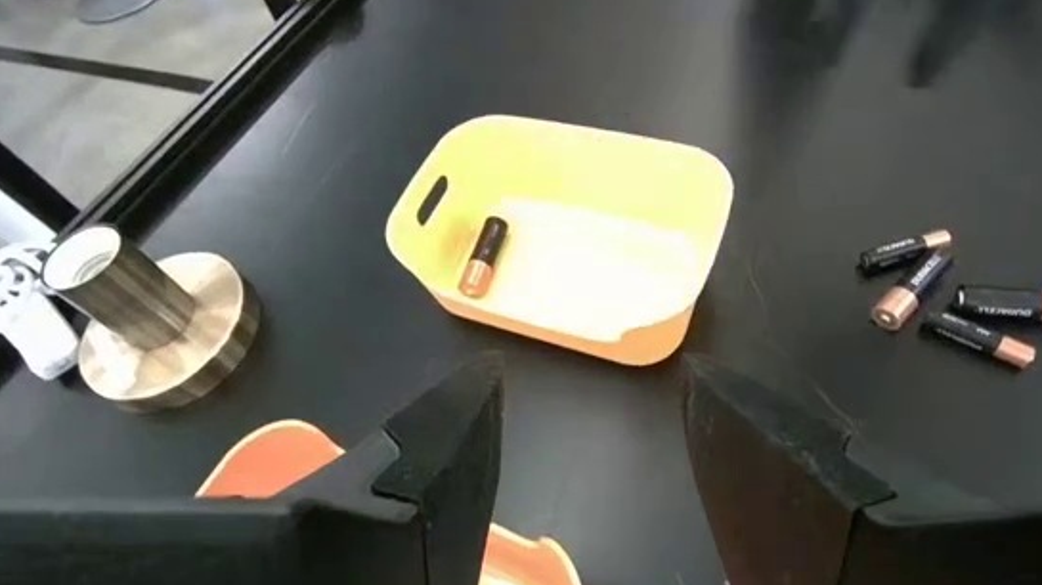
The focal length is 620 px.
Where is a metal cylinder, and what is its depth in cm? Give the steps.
Location: (140, 314)
Edges: (97, 320), (145, 256)
Apparent size = sqrt((145 - 97)**2 + (320 - 256)**2) = 80 px
True size ~ 4.2 cm
Depth = focal length * true size / apparent size = 620 * 4.2 / 80 = 32.5 cm
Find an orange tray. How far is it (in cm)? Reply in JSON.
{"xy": [274, 455], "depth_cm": 26.6}
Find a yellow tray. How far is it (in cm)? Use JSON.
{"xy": [570, 255], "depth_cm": 36.3}
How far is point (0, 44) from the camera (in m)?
2.514
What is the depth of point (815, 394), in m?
0.296
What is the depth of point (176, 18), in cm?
242.1
